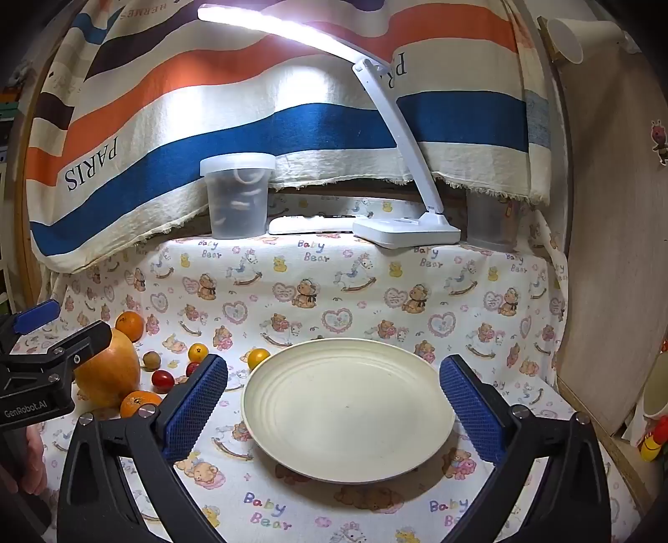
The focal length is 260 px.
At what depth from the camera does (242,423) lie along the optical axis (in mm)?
196

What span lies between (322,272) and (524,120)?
0.290 m

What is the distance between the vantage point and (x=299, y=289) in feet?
0.962

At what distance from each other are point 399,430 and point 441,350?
134mm

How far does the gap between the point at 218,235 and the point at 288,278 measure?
110 mm

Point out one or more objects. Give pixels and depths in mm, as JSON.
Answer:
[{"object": "table", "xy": [334, 267], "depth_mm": 283}, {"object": "plate", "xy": [347, 409], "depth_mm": 216}]

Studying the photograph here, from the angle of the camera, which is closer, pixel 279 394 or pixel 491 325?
pixel 279 394

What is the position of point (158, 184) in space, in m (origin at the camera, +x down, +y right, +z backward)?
(-0.123, -0.221, -0.251)

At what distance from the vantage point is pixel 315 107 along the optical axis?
263mm

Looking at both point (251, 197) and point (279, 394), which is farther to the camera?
point (251, 197)

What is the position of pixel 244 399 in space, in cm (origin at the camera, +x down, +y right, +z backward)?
(10.1, -7.7, -19.5)

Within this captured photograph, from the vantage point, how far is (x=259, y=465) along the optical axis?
15.5cm

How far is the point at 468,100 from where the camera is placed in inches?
7.59

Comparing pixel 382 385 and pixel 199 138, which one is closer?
pixel 382 385

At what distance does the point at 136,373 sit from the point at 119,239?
189 mm

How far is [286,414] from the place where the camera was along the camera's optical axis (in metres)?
0.206

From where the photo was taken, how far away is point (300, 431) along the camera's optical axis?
19.0 cm

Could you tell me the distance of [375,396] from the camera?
0.233 metres
